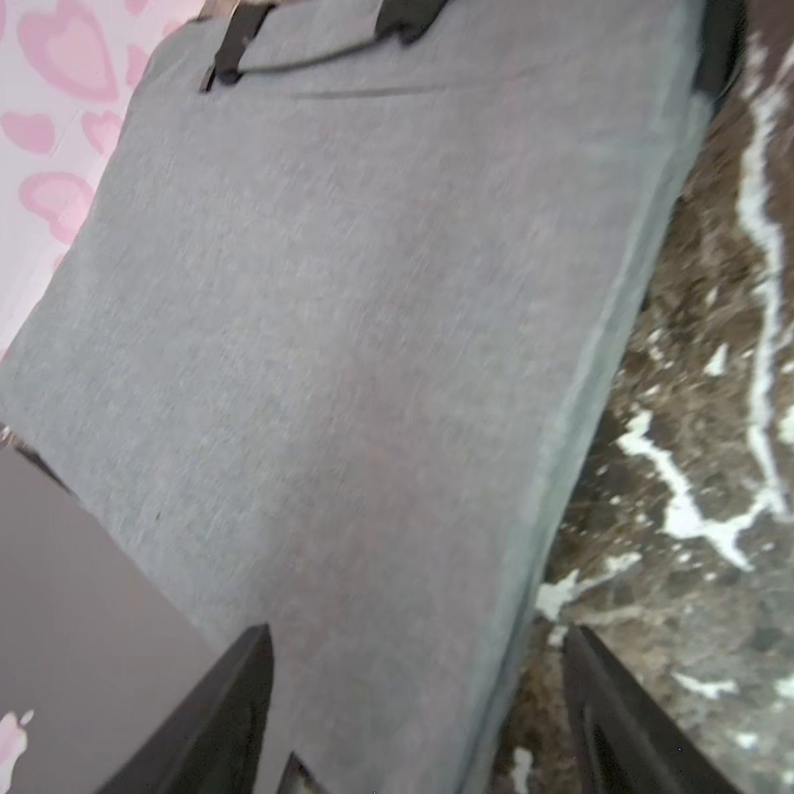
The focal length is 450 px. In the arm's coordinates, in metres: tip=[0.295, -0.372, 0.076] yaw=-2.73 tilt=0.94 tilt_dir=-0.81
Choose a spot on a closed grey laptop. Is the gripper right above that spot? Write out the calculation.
Closed grey laptop: pixel (22, 606)
Spot straight below the gripper: (499, 627)
Gap right in the picture ≈ -0.271 m
Gap up in the picture ≈ 0.004 m
Picture right, in the arm's axes = (cos(yaw), sin(yaw)) = (cos(-2.73), sin(-2.73)) = (-0.916, -0.400)
Picture up, in the arm's axes = (-sin(yaw), cos(yaw)) = (0.400, -0.916)
Move = gap right × picture right + gap up × picture up = -0.271 × (-0.916, -0.400) + 0.004 × (0.400, -0.916) = (0.250, 0.105) m
New position = tip + move = (0.295, -0.372) + (0.250, 0.105) = (0.545, -0.267) m
Distance to move = √(0.250² + 0.105²) = 0.271 m
Lined up (within 0.02 m)? 0.271 ≥ 0.02, so no
